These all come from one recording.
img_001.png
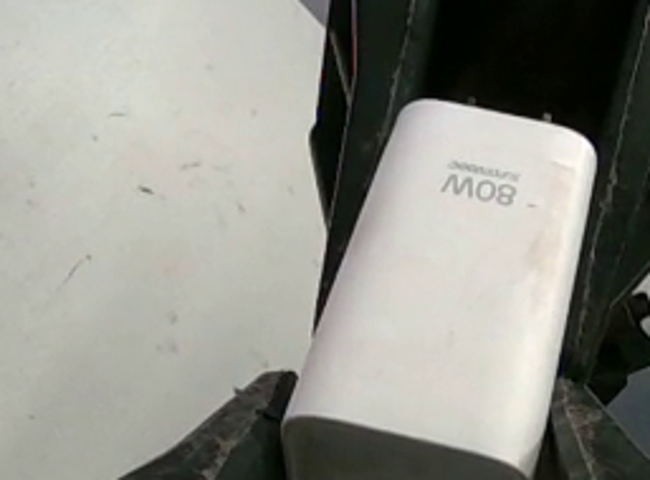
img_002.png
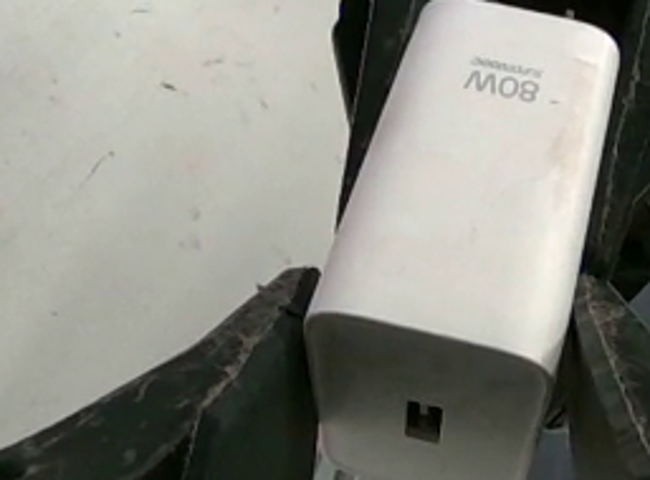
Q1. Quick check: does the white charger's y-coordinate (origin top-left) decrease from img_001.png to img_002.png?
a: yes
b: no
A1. a

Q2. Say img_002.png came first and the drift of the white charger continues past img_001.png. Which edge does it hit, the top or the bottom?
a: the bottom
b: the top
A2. a

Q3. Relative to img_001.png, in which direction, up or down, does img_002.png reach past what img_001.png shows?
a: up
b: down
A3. b

